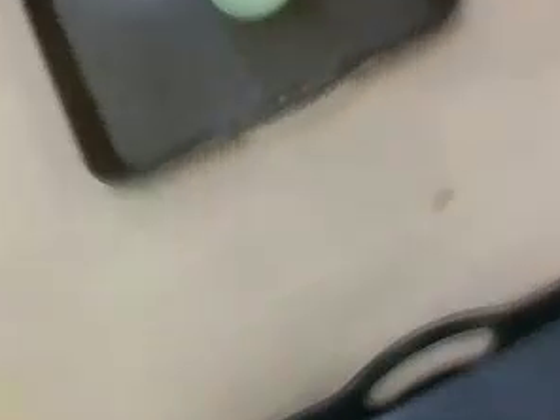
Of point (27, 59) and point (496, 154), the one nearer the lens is point (496, 154).
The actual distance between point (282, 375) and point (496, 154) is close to 20 centimetres.
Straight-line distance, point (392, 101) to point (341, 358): 18 centimetres.
